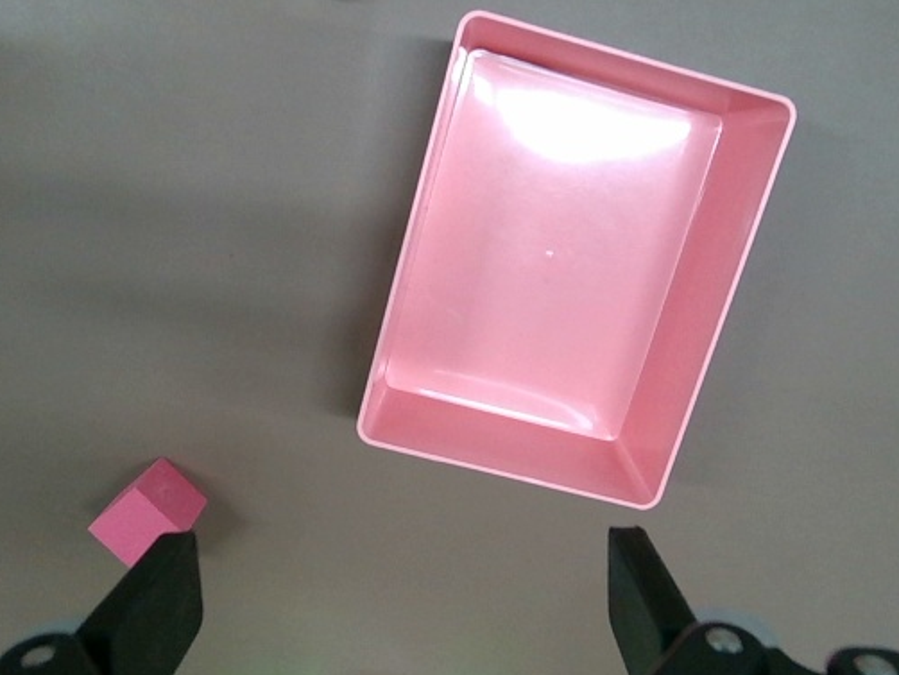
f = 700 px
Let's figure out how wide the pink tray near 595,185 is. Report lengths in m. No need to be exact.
0.26
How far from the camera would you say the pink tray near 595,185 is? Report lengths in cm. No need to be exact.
58
